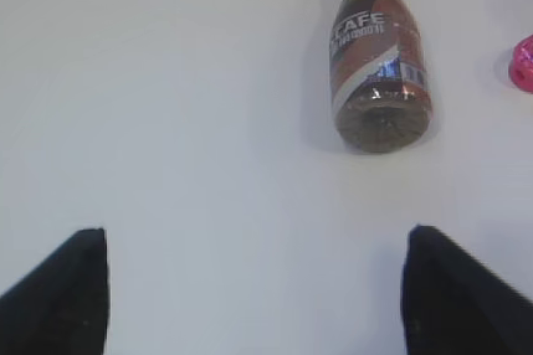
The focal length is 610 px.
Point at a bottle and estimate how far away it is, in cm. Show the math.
Pixel: (379, 77)
Opposite edges: (329, 54), (419, 39)
Size in pixels = √((419 − 329)² + (54 − 39)²) = 91 px
Actual size ≈ 5.5 cm
Depth = focal length × actual size ÷ size in pixels = 610 × 5.5 ÷ 91 = 36.9 cm
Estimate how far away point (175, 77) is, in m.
0.445
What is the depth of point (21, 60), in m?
0.478
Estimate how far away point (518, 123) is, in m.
0.384
